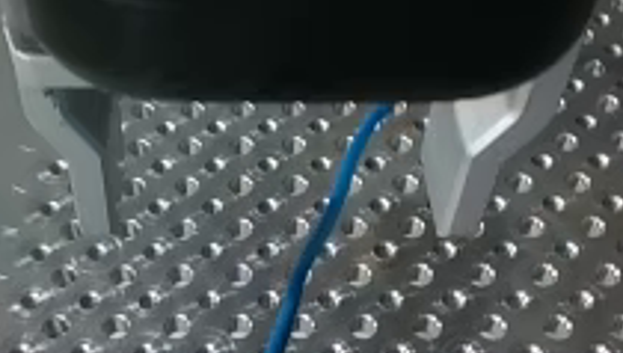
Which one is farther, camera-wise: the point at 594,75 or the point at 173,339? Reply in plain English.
Of the point at 594,75 and the point at 173,339, the one with the larger depth is the point at 594,75.

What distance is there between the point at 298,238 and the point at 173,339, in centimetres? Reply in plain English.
The direct distance between the point at 298,238 and the point at 173,339 works out to 6 cm.

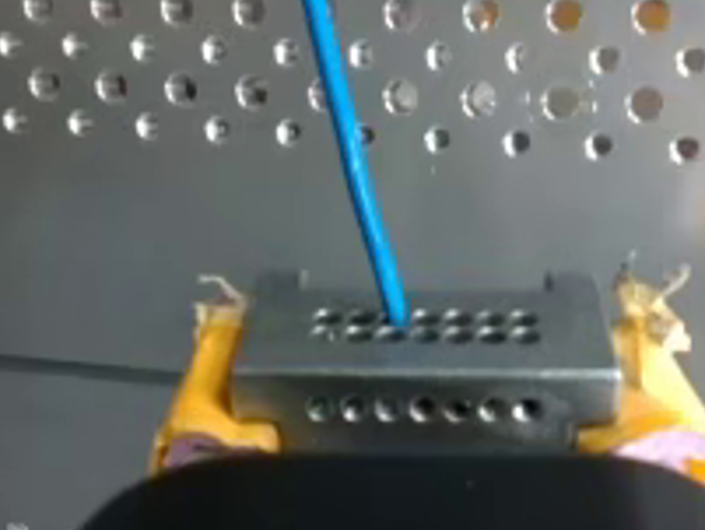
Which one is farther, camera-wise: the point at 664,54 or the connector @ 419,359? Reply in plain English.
Of the point at 664,54 and the connector @ 419,359, the one with the larger depth is the point at 664,54.

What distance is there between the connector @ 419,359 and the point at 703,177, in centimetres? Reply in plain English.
The direct distance between the connector @ 419,359 and the point at 703,177 works out to 15 cm.

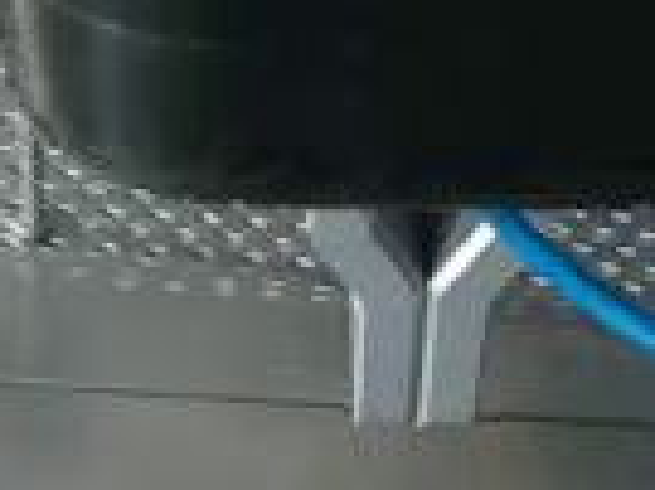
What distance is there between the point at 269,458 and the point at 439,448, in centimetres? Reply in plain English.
The direct distance between the point at 269,458 and the point at 439,448 works out to 7 cm.

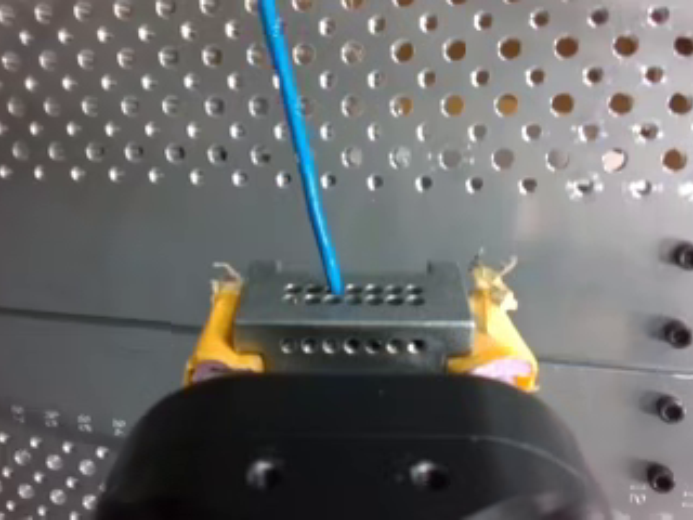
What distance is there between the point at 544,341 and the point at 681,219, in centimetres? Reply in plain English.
The direct distance between the point at 544,341 and the point at 681,219 works out to 7 cm.

